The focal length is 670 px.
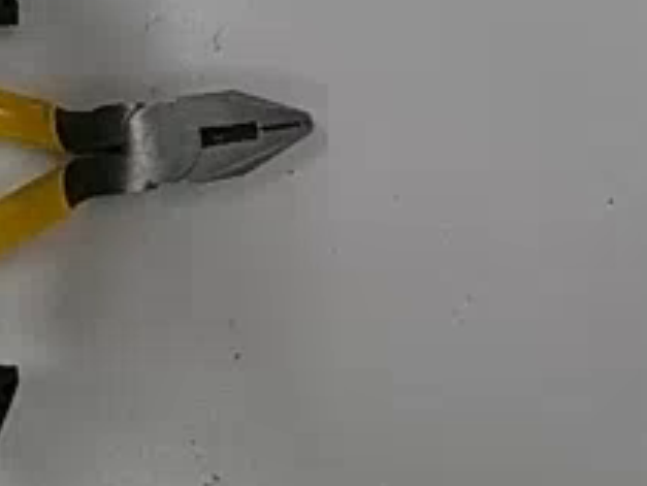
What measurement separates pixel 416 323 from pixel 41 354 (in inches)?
3.99

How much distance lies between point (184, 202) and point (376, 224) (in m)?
0.050

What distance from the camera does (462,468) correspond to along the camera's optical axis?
183 millimetres

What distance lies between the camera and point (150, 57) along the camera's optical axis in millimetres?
167

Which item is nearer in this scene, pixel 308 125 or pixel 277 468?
pixel 308 125

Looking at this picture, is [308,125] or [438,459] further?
[438,459]

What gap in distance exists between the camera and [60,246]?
17.5cm

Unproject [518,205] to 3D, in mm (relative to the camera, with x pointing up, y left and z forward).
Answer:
(10, -48, 172)

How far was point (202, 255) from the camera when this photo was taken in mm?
175

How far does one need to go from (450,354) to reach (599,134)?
0.215ft

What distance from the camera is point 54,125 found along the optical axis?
16.1cm

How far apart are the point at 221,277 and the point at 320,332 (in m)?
0.030

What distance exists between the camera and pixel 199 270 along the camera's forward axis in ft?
0.576

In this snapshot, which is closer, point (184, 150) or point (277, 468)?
point (184, 150)

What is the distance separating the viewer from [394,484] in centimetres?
18.4

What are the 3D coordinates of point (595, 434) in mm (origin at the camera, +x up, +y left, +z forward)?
(-48, -68, 181)

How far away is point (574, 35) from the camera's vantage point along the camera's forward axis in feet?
0.540

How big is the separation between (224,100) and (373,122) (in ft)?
0.123

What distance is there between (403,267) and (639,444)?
7.4cm

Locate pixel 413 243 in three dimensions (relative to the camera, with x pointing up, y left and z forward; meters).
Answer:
(0.000, -0.022, 0.173)

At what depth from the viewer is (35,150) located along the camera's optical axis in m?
0.171
